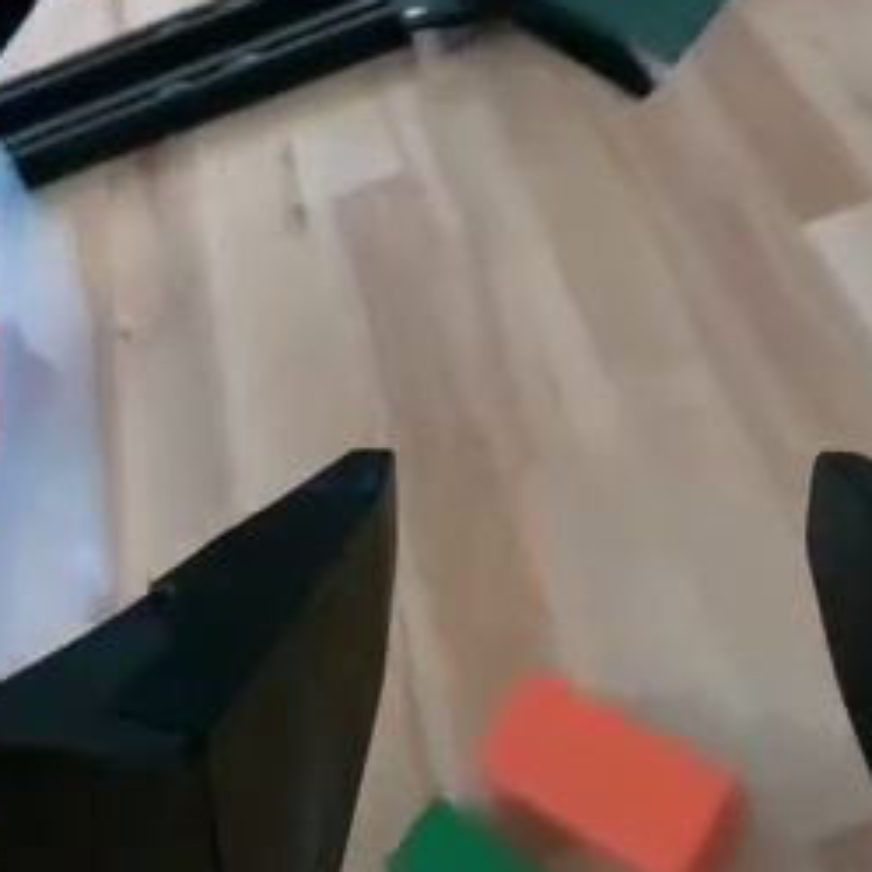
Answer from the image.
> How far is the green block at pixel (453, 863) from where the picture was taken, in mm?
287 mm.
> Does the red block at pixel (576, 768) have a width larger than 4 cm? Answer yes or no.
No.
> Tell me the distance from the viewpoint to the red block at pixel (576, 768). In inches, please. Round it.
11 in.
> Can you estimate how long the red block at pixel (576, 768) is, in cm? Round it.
6 cm.
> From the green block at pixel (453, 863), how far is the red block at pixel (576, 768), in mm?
42 mm.
